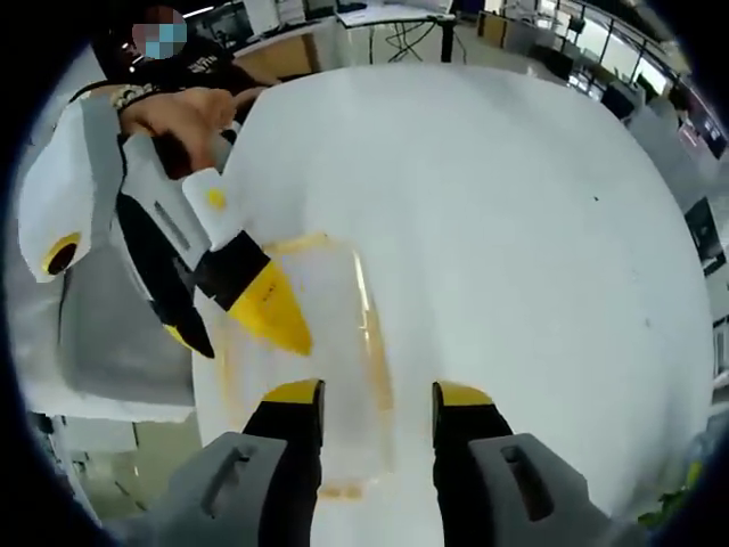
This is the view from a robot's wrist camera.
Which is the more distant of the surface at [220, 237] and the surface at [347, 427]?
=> The surface at [347, 427] is further.
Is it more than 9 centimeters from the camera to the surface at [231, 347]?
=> Yes
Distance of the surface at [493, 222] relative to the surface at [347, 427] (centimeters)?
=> ~24.8 centimeters
